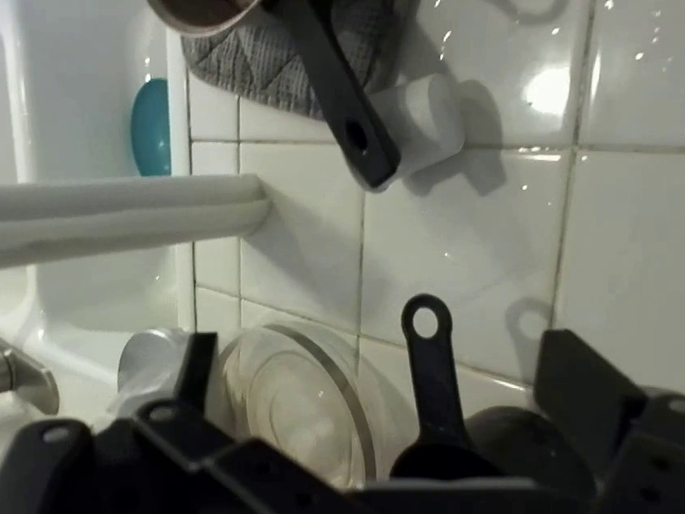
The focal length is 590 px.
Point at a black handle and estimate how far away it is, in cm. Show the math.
Location: (433, 368)
Edge pixels: (412, 376), (455, 369)
Size in the image = sqrt((455 - 412)**2 + (376 - 369)**2) = 44 px
True size ~ 2.0 cm
Distance from the camera = focal length * true size / size in the image = 590 * 2.0 / 44 = 26.8 cm
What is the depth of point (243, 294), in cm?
44.2
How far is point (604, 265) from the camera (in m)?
0.255
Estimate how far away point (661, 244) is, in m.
0.238
